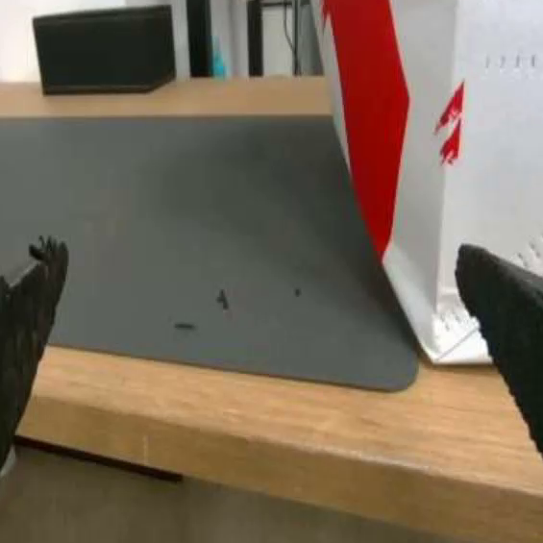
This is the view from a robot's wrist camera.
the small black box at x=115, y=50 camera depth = 29.5in
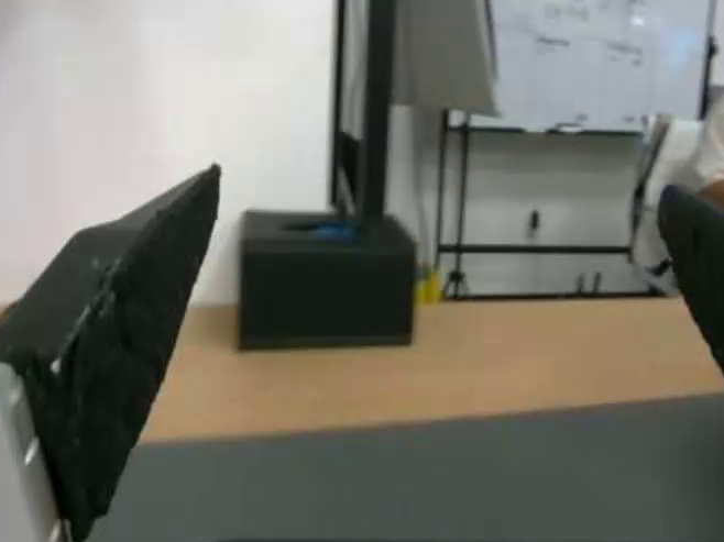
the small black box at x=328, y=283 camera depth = 23.6in
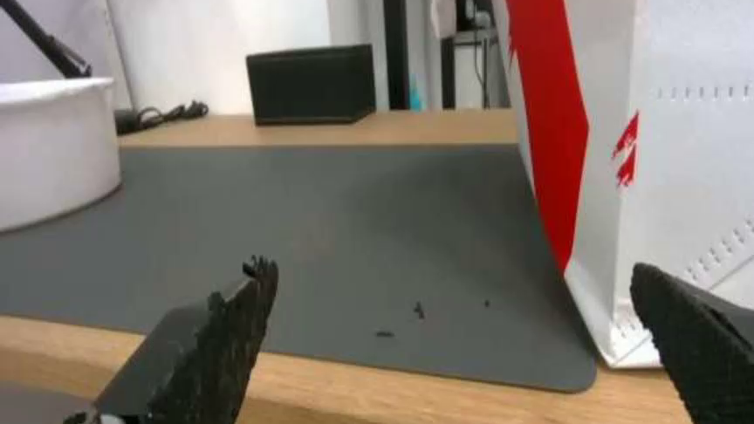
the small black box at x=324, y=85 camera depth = 29.4in
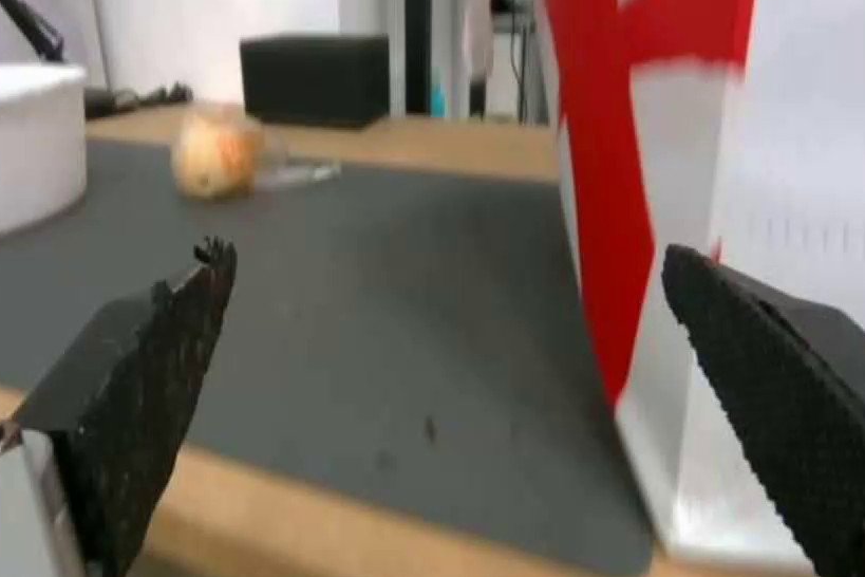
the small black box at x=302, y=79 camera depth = 30.4in
